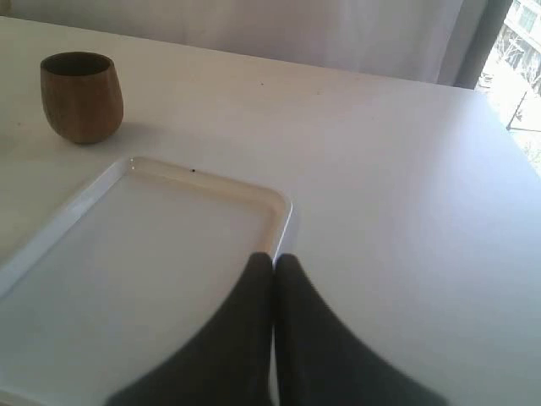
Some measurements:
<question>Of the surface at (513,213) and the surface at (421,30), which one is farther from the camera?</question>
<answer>The surface at (421,30).</answer>
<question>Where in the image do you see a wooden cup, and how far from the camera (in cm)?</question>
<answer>(81,96), 40.2 centimetres</answer>
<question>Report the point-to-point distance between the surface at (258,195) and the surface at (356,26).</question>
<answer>Roughly 41.2 centimetres.</answer>
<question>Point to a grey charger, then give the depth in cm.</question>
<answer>This photo doesn't show any grey charger.</answer>
